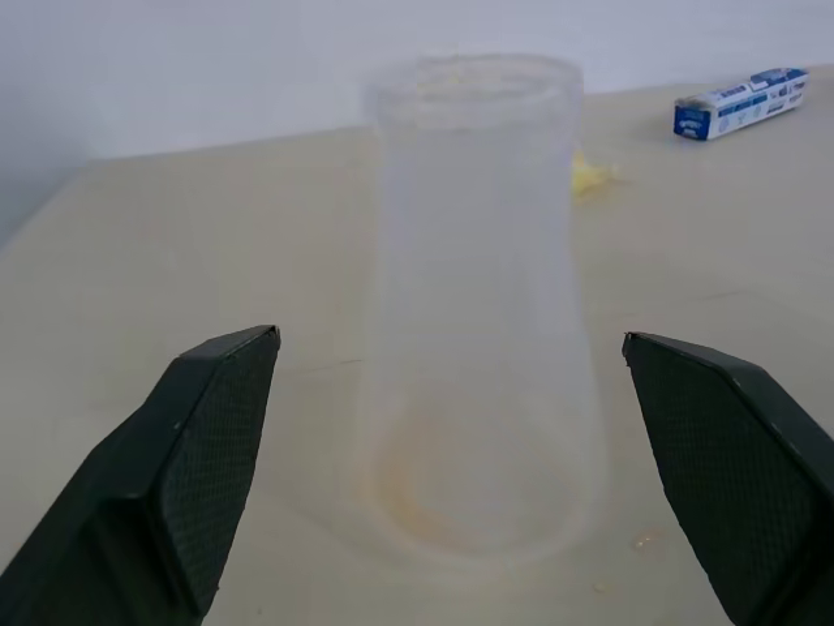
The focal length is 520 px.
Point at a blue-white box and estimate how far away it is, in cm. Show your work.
Pixel: (713, 114)
Endpoints: (735, 85), (748, 124)
Apparent size = sqrt((748 - 735)^2 + (124 - 85)^2) = 41 px
Actual size: about 3.9 cm
Depth = focal length * actual size / apparent size = 520 * 3.9 / 41 = 49.5 cm
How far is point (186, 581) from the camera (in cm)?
6.3
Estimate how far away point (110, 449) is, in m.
0.06
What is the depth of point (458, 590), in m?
0.16
